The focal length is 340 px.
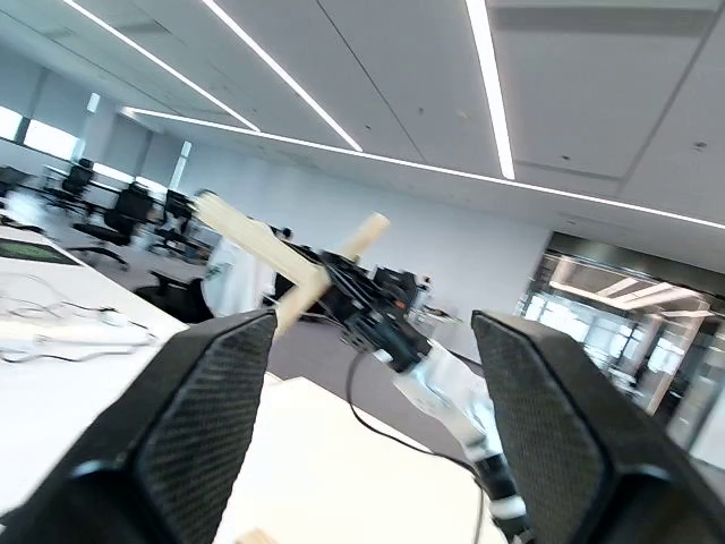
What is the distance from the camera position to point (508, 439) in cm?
7.9

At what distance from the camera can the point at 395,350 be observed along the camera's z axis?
0.326 meters

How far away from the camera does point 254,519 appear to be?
1.485 ft

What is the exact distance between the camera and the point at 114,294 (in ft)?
3.672

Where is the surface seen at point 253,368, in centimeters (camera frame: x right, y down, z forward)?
(-2.9, 1.8, 8.5)

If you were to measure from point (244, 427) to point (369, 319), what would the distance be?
23.9 cm

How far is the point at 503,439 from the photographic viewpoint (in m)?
0.082

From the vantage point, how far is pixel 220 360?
7.0cm

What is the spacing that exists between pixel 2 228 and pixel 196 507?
6.610 feet

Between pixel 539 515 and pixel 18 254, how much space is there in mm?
1648

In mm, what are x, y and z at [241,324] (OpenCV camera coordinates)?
(-30, 6, 79)

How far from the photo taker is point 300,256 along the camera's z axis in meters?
0.309

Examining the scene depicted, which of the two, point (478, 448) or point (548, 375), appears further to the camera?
point (478, 448)

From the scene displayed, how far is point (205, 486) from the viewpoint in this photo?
6.4cm

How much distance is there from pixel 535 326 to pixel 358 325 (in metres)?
0.251

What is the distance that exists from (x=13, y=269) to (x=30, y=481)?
3.150ft

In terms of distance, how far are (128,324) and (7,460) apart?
1.867ft

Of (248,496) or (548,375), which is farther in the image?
(248,496)

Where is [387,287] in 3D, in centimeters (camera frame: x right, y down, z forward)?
(1.7, -1.0, 32.9)

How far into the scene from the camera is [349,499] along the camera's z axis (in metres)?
0.553

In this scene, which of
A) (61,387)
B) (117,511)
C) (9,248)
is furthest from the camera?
(9,248)

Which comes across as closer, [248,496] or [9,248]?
[248,496]

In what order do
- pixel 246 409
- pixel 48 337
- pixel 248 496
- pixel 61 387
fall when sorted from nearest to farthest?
pixel 246 409
pixel 248 496
pixel 61 387
pixel 48 337
